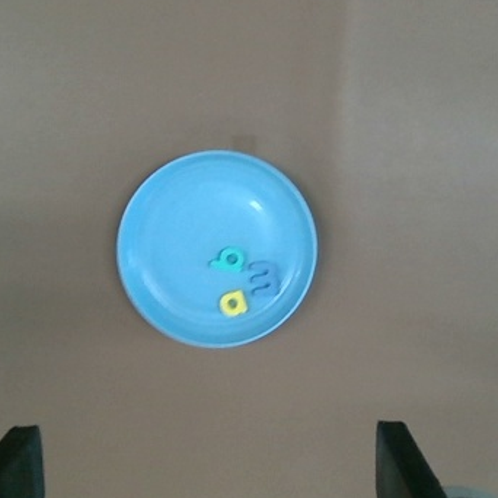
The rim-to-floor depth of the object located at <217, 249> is 1.8 centimeters.
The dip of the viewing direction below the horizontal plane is 81 deg.
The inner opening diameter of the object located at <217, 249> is 18.8 centimeters.
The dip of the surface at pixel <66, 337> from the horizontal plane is 0 deg.
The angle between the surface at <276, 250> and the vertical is 84 deg.
